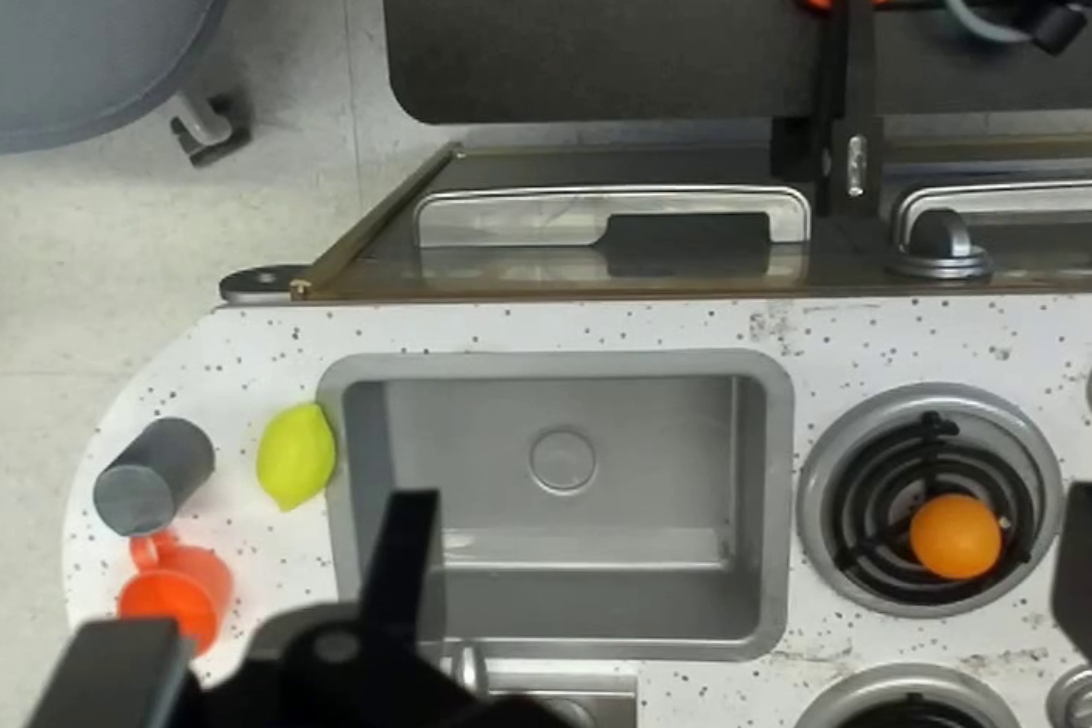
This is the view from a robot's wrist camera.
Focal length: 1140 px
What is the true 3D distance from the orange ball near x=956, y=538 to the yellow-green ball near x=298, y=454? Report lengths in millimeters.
340 millimeters
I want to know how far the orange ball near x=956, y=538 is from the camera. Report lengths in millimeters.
585 millimeters
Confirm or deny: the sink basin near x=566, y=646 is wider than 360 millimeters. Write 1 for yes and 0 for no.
0
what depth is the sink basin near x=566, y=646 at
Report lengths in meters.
0.650 meters
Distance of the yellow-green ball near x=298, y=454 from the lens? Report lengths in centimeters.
58.0 centimeters
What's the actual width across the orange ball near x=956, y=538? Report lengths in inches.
1.8 inches
